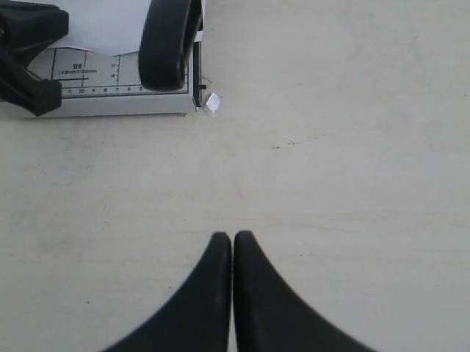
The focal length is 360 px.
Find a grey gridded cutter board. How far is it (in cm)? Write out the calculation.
Pixel: (101, 86)
Endpoints: (112, 56), (113, 114)
Span in pixels = sqrt((113 - 112)**2 + (114 - 56)**2) = 58 px
True span ~ 5.1 cm
Distance from the camera = focal length * true span / span in pixels = 360 * 5.1 / 58 = 31.7 cm
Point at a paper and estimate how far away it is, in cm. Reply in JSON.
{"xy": [106, 27], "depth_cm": 33.0}
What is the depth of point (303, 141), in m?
0.327
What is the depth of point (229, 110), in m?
0.340
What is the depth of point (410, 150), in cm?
32.0
